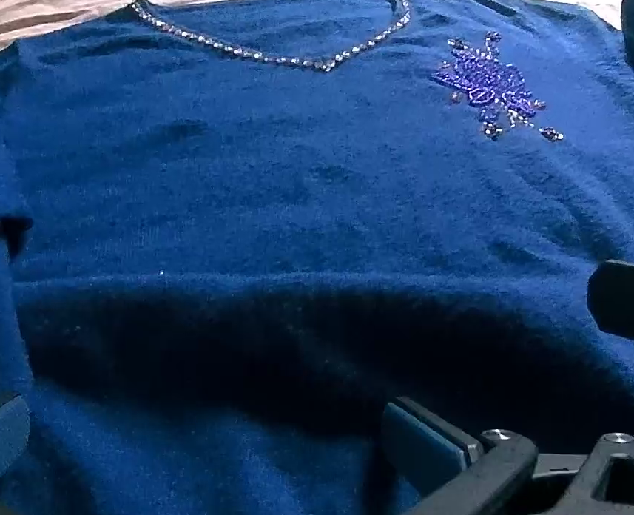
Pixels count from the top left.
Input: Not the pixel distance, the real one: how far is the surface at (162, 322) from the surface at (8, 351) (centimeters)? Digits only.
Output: 5.2
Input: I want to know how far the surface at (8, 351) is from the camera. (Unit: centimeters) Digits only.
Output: 15.4
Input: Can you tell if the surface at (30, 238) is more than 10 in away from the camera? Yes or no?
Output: no
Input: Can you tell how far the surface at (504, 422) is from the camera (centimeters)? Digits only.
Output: 16.3
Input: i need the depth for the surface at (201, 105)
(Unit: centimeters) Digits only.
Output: 27.9
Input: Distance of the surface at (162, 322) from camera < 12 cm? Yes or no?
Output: no
